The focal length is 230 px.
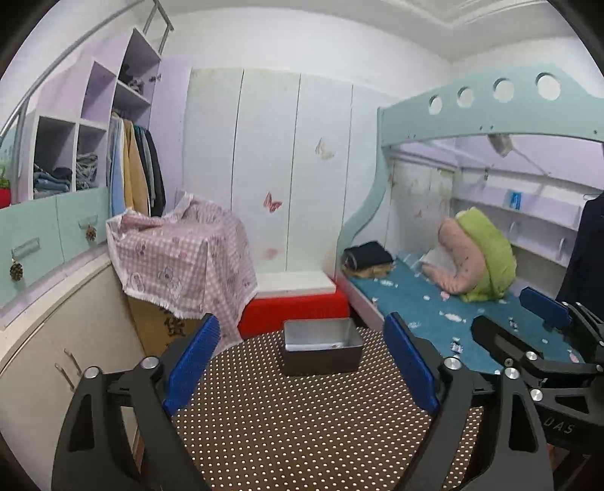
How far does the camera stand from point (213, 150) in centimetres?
133.9

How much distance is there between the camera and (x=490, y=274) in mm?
1109

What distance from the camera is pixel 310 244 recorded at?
66.67 inches

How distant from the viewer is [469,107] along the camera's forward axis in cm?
69.7

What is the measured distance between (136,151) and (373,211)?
160.4 centimetres

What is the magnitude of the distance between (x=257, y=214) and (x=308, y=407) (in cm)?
136.3

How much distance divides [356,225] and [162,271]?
1341 mm

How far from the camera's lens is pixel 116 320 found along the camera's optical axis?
70.1 centimetres

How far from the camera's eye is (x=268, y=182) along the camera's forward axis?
149.6 centimetres

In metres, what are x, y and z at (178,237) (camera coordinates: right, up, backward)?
(-0.463, 0.057, -0.786)

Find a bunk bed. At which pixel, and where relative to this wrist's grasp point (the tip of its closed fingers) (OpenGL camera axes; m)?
(434, 313), offset (0.712, -0.293, -0.962)

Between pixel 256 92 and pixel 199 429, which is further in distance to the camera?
pixel 256 92

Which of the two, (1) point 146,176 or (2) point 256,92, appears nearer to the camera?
(1) point 146,176

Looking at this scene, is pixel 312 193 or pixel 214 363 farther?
pixel 312 193

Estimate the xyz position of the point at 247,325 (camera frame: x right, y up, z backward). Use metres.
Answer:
(-0.339, -0.442, -1.361)

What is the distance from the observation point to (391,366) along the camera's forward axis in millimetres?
407

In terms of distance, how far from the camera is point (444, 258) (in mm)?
1420

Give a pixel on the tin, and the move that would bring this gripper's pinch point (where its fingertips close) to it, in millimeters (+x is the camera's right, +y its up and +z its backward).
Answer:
[321, 349], offset (33, -129, -243)

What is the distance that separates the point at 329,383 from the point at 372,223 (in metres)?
1.52
